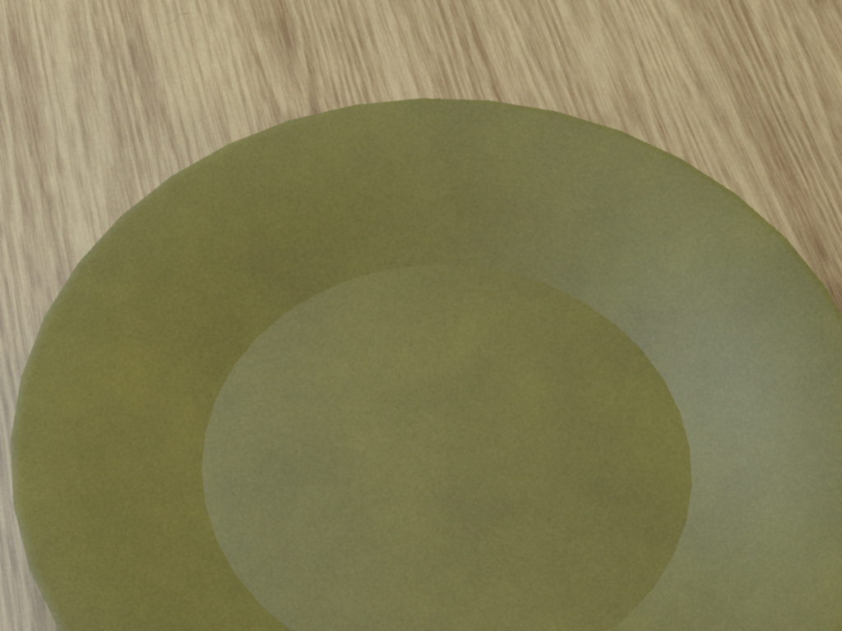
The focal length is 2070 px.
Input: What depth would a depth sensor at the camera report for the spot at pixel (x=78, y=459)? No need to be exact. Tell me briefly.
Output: Depth: 0.63m.
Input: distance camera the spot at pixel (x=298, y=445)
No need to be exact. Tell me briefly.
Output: Around 0.65m.
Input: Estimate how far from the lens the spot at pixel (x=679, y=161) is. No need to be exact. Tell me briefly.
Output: About 0.69m from the camera.
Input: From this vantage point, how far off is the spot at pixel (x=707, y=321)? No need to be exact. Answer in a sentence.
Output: The spot at pixel (x=707, y=321) sits about 0.67m away.
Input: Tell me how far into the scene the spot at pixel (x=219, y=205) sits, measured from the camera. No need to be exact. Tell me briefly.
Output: 0.68m from the camera.
